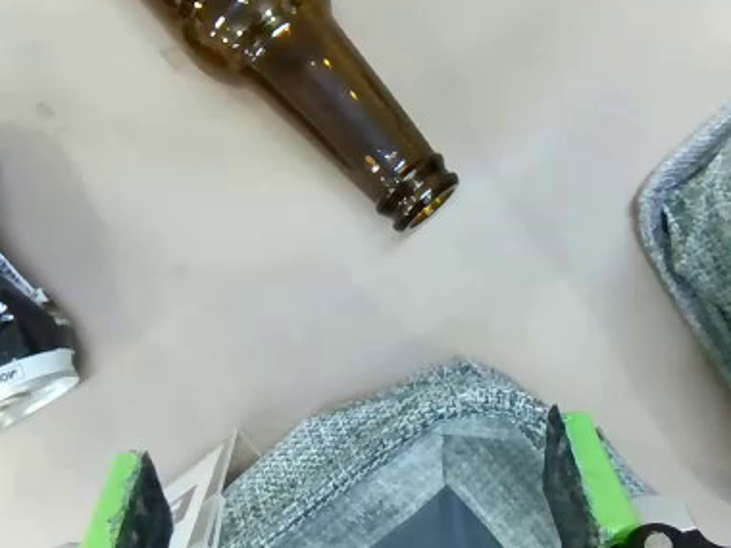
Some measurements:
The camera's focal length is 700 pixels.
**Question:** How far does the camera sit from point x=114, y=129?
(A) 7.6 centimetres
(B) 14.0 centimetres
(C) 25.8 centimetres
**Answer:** C

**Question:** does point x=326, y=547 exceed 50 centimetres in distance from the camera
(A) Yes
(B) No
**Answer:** B

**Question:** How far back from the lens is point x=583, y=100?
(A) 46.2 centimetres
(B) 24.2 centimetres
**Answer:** B

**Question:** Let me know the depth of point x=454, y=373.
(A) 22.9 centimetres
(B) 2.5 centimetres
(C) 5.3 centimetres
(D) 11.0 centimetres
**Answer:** A

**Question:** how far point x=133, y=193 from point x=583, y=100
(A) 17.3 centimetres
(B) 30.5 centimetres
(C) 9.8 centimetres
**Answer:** A

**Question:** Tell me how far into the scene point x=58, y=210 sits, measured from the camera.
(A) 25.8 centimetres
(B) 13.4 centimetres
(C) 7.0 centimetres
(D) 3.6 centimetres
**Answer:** A

